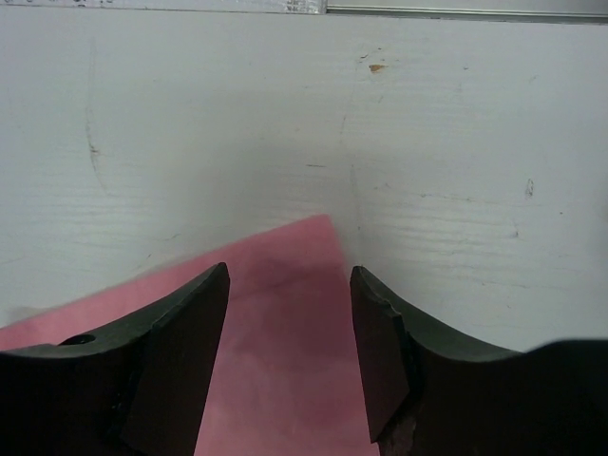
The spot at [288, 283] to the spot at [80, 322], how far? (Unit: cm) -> 10.2
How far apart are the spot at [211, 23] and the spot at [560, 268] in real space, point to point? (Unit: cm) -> 18.2
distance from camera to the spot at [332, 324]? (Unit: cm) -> 16.1
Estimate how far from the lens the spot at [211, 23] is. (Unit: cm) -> 16.5
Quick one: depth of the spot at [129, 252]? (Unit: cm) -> 17.1
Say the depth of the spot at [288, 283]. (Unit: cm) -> 16.2
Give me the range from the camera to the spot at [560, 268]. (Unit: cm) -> 14.9
